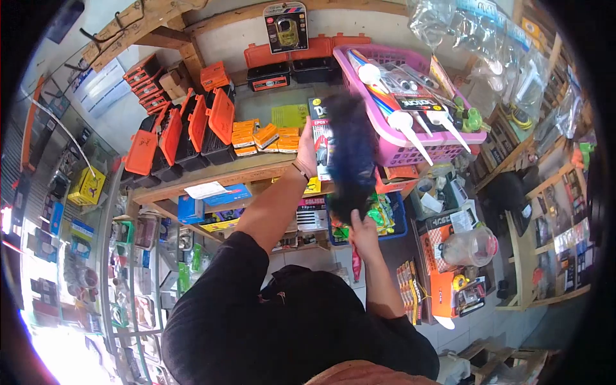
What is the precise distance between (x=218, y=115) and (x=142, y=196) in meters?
0.355

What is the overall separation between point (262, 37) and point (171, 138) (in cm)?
43.3

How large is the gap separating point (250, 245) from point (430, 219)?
759 millimetres

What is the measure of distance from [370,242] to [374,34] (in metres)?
0.670

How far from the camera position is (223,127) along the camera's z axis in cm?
39.3

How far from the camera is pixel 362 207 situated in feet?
1.372

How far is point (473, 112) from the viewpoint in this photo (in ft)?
0.834

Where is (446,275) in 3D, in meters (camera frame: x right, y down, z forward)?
(0.592, 0.323, 0.591)

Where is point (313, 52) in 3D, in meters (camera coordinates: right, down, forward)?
(0.044, -0.495, 0.549)

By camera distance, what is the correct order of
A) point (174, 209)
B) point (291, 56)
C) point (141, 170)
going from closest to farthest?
point (141, 170) → point (291, 56) → point (174, 209)

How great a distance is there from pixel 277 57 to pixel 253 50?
89 millimetres

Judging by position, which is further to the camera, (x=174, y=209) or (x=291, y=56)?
(x=174, y=209)

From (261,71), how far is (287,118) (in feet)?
0.694

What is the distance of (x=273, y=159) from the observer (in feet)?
1.549

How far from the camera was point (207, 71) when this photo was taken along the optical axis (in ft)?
1.703

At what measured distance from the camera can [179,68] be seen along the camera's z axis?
1.541 ft

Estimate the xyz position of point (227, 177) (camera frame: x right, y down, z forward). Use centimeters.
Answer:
(-18.6, -4.7, 47.7)

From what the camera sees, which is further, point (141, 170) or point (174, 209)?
point (174, 209)

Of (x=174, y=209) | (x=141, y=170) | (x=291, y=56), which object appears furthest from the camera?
(x=174, y=209)

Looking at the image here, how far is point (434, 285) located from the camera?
2.146 feet

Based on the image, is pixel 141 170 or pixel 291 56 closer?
pixel 141 170

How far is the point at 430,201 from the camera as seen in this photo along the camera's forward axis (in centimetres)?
70.6

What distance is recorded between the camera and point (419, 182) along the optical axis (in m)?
0.774
